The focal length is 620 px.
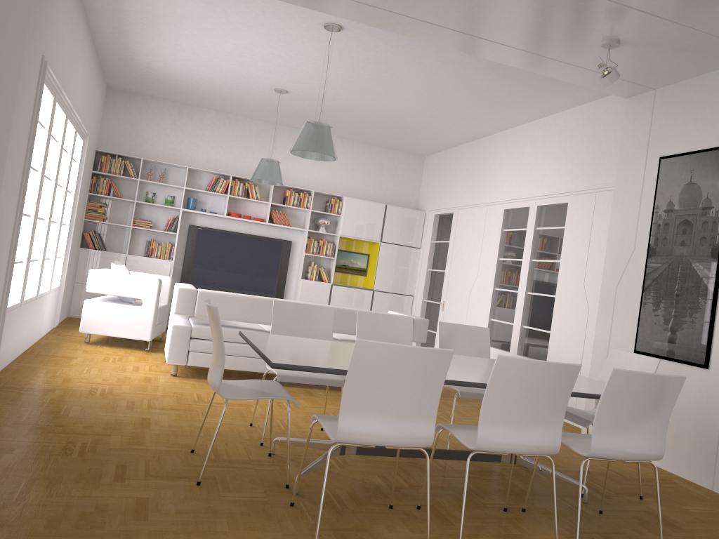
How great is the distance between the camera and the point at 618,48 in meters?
5.03

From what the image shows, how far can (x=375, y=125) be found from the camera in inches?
371

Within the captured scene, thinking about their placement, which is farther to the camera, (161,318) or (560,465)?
(161,318)

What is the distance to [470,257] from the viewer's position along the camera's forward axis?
903 cm

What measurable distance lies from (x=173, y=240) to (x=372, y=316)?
228 inches

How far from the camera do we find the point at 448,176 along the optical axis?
10.2 m

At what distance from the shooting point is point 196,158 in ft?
32.6

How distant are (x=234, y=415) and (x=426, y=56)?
3.95 m

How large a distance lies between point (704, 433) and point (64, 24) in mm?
6276

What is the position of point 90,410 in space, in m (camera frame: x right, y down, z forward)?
(-1.87, 1.07, 4.33)

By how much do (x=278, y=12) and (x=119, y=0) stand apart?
1.61 metres

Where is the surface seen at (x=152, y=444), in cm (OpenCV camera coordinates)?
(-126, 114, 378)

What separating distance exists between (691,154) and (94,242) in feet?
25.7

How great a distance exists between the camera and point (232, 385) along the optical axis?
3.61m

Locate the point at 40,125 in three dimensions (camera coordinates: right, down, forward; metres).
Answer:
(-2.76, -1.13, 5.39)

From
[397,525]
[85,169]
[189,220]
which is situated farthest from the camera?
[189,220]

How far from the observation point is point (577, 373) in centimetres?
305

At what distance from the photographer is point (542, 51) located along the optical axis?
532 centimetres

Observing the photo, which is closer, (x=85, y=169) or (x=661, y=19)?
(x=661, y=19)

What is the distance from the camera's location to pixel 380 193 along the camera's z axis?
1093 cm

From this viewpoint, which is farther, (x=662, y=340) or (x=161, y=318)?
(x=161, y=318)

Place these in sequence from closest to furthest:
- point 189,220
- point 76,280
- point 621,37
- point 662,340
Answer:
point 621,37 → point 662,340 → point 76,280 → point 189,220

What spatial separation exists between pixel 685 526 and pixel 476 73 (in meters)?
4.61
